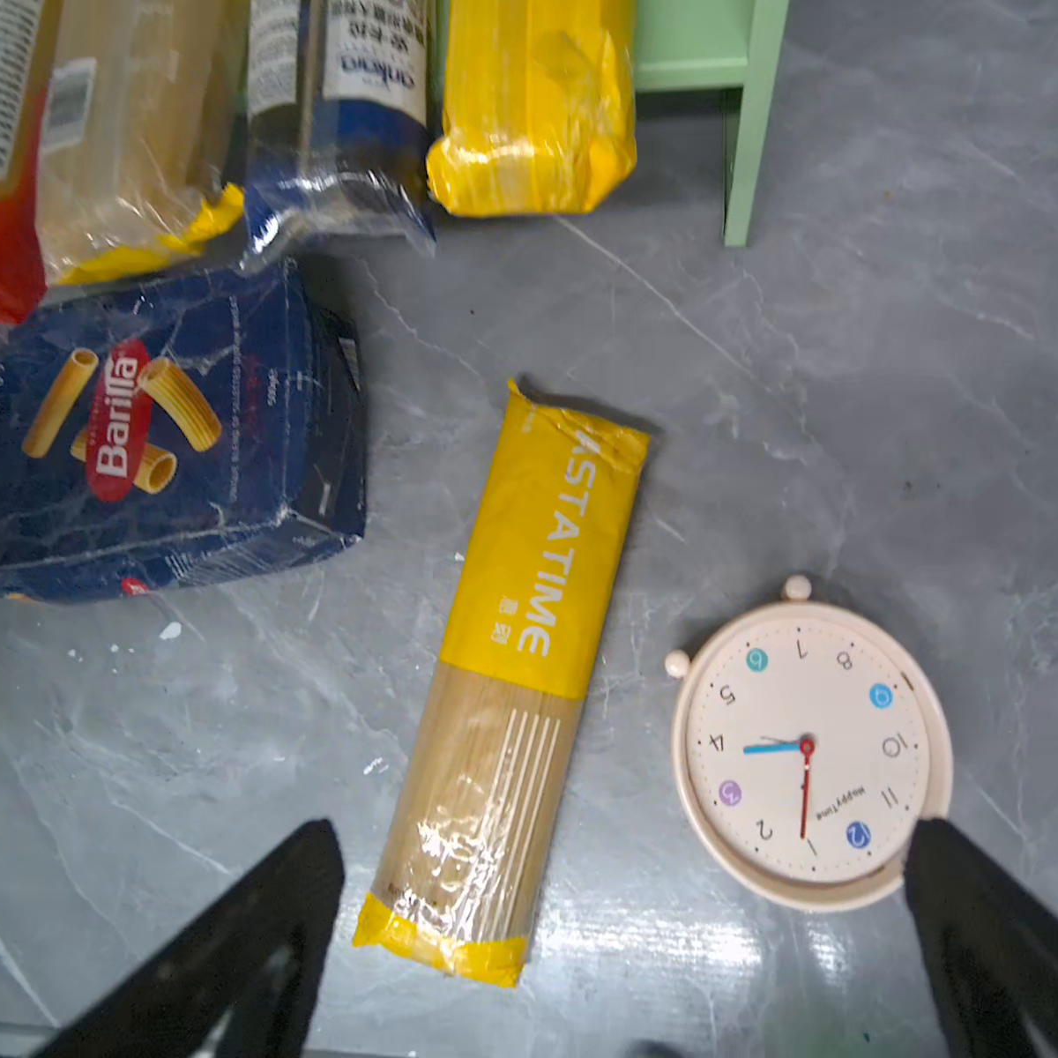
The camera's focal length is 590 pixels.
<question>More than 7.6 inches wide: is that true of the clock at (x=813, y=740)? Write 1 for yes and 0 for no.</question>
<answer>0</answer>
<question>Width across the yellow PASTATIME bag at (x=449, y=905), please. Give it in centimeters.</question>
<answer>7.5 centimeters</answer>
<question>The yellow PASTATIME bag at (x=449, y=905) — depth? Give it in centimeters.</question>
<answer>27.3 centimeters</answer>
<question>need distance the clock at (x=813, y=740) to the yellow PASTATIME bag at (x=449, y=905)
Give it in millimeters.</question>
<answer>183 millimeters</answer>
